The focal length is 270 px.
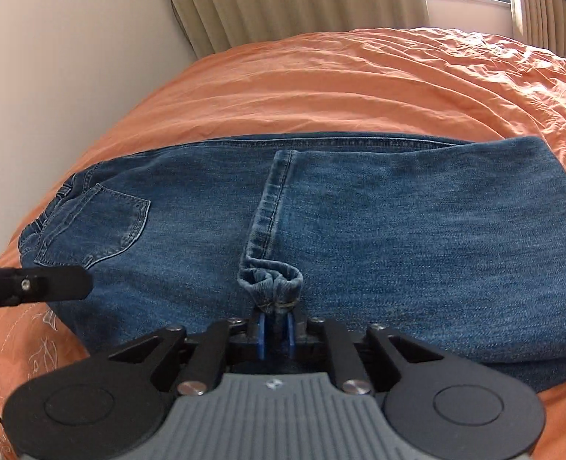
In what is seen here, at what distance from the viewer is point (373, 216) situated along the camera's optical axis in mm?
170

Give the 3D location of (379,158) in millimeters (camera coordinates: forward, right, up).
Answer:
(206, 76, 56)

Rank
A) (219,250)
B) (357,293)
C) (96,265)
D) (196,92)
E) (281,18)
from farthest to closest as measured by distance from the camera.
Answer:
1. (281,18)
2. (196,92)
3. (96,265)
4. (219,250)
5. (357,293)

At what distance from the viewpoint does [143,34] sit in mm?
1146

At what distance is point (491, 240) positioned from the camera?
129 mm

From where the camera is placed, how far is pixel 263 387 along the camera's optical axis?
0.055 meters

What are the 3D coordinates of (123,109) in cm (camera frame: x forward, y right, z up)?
(114.2, -79.7, 61.6)

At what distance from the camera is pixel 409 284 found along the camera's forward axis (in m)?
0.130

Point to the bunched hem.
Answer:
[270, 281]

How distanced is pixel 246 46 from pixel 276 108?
763 mm

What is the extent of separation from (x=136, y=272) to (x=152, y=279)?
0.78 inches

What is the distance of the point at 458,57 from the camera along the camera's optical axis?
40.2 centimetres

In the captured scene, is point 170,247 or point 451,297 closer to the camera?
point 451,297

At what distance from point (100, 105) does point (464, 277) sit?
1.443 m

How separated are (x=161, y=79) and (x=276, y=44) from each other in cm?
93.5

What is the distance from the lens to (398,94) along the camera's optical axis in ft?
1.046

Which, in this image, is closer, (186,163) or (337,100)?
(186,163)

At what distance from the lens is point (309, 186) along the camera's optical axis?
206 mm
